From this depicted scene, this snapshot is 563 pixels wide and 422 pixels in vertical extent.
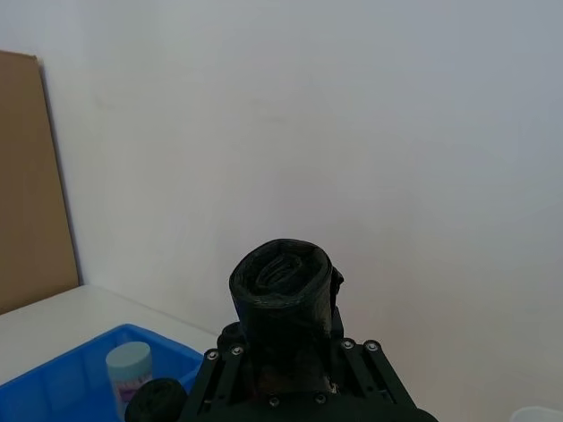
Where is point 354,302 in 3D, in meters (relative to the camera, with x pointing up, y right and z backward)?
(-0.111, 0.089, -0.426)

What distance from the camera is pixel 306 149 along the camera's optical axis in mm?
412

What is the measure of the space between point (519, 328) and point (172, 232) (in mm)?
493

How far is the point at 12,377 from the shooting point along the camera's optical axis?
1.702ft

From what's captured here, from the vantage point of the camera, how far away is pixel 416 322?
385mm

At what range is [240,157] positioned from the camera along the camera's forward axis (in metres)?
0.473

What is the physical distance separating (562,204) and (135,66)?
1.871 feet

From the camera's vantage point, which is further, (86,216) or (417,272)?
(86,216)

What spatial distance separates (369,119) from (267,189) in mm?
161

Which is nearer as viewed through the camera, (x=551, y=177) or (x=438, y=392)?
(x=551, y=177)

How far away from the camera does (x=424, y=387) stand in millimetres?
400

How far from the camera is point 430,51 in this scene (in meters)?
0.312

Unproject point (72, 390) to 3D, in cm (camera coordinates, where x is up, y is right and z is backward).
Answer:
(-22.9, -26.5, -44.4)

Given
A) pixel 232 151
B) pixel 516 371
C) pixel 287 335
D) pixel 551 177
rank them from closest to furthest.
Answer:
1. pixel 287 335
2. pixel 551 177
3. pixel 516 371
4. pixel 232 151

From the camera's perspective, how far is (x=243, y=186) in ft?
1.576

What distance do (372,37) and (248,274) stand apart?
0.298 metres

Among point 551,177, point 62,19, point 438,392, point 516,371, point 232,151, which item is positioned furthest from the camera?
point 62,19

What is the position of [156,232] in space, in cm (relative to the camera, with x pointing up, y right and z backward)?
(-3.9, -22.1, -62.0)

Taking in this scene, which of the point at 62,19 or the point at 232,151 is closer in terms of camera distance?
the point at 232,151

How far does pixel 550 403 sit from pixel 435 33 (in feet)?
1.171

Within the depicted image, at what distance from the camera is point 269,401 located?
0.372ft

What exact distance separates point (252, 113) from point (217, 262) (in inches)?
9.33

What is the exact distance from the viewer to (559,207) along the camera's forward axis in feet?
0.939
